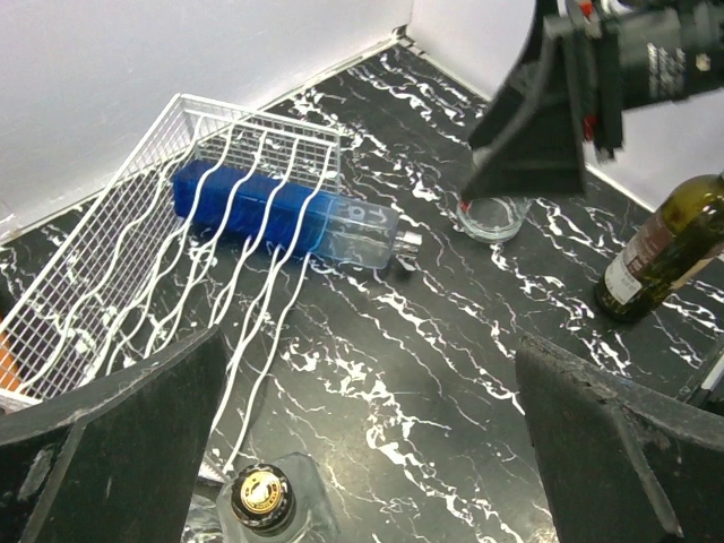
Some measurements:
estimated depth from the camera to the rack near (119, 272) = 61.4 centimeters
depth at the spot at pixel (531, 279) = 63.8 centimeters
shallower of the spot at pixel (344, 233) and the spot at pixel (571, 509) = The spot at pixel (571, 509)
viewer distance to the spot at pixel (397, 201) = 70.2 centimeters
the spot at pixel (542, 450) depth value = 12.3 centimeters
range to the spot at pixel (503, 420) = 53.5 centimeters
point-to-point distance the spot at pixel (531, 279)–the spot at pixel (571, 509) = 56.4 centimeters
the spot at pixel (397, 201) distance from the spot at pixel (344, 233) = 14.4 centimeters
